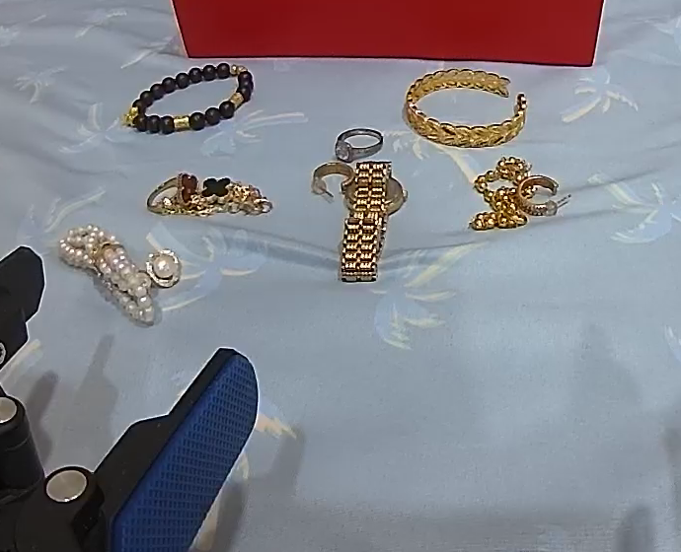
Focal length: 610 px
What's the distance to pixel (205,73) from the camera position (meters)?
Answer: 0.319m
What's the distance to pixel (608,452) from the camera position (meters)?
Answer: 0.151m
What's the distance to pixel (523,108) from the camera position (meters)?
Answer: 0.260m
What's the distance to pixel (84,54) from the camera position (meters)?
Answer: 0.366m
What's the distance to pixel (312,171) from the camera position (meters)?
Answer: 0.254m
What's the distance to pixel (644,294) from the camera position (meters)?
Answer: 0.185m
